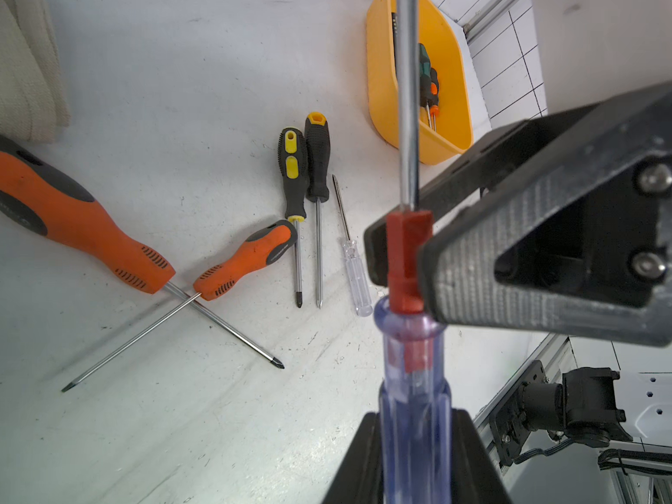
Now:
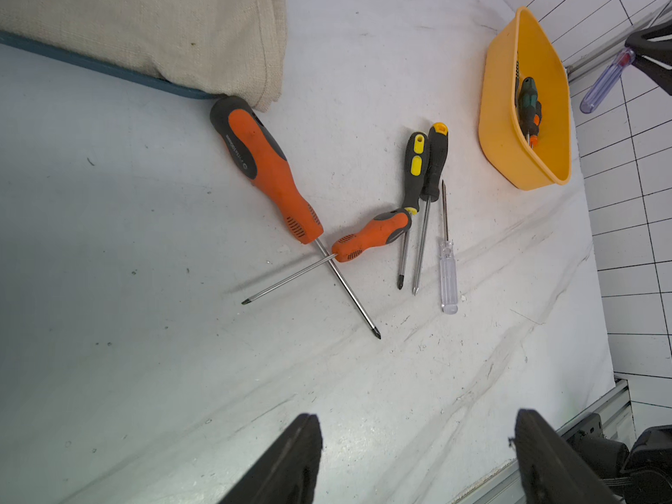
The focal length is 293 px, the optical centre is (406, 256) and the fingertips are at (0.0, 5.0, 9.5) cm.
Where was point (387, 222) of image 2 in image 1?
[261, 241]
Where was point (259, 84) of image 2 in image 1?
[19, 111]
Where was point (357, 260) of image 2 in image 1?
[234, 292]
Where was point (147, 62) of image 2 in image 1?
out of view
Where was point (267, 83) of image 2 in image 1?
[31, 107]
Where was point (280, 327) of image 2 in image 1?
[139, 398]
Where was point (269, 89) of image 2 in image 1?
[41, 114]
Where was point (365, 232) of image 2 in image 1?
[235, 259]
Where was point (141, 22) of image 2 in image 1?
out of view
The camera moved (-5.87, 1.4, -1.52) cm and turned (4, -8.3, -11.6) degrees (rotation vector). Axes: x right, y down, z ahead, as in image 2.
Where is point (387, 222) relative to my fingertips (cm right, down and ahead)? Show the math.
Same point in image 1: (261, 241)
Lens distortion: small
Without the rotation = (261, 241) rotated by (-4, 8.3, 11.6) degrees = (314, 239)
Disparity in x = 314 − 387 = -73 px
Pixels from centre = 314 − 406 = -92 px
Depth = (focal length × move right − pixels from centre × move ahead) ÷ disparity = (293 × (-5.87) − (-92) × (-1.52)) ÷ (-73) = (-1719.91 − 139.84) ÷ (-73) = -1859.75 ÷ (-73) = 25.5 cm
Right of the camera ≈ -1.7 cm
Down from the camera ≈ -2.7 cm
Offset = (right, down, depth) − fingertips = (-1.7, -2.7, 25.5) − (0.0, 5.0, 9.5) = (-1.7, -7.7, 16.0) cm
Between the fingers? no
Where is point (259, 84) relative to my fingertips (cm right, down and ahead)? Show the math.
Same point in image 1: (19, 111)
Lens distortion: small
Without the rotation = (19, 111) rotated by (-4, 8.3, 11.6) degrees = (154, 97)
Disparity in x = 154 − 259 = -105 px
Pixels from centre = 154 − 406 = -252 px
Depth = (focal length × move right − pixels from centre × move ahead) ÷ disparity = (293 × (-5.87) − (-252) × (-1.52)) ÷ (-105) = (-1719.91 − 383.04) ÷ (-105) = -2102.95 ÷ (-105) = 20.0 cm
Right of the camera ≈ -10.1 cm
Down from the camera ≈ -11.0 cm
Offset = (right, down, depth) − fingertips = (-10.1, -11.0, 20.0) − (0.0, 5.0, 9.5) = (-10.1, -16.0, 10.5) cm
Between the fingers? no
